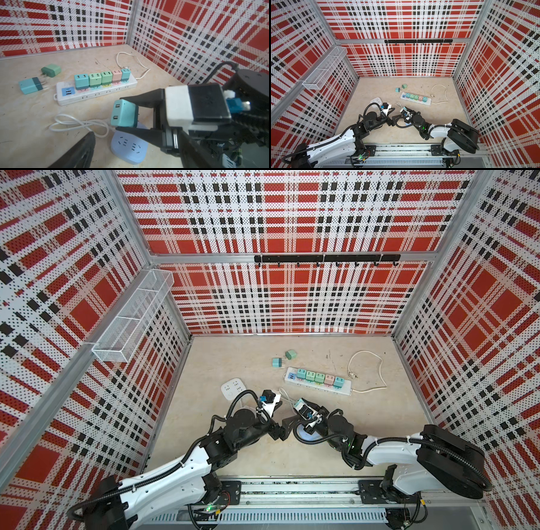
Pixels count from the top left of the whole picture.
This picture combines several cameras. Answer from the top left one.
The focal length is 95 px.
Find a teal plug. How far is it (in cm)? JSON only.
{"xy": [123, 115], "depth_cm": 15.3}
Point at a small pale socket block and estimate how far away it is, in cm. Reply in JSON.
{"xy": [129, 148], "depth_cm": 24.8}
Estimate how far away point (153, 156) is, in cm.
27.8
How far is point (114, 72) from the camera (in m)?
0.373
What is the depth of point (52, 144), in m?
0.232
